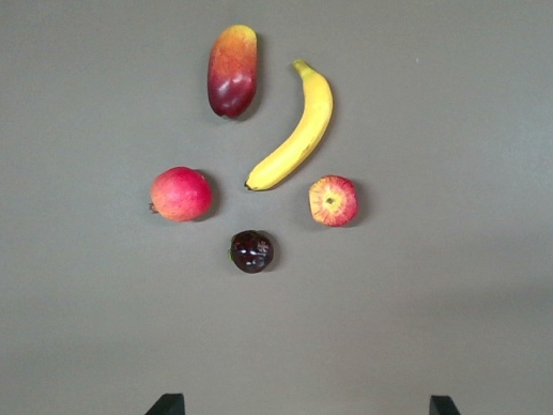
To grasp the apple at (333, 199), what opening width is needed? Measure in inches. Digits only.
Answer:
2.4
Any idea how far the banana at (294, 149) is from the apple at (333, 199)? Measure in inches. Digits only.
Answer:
3.6
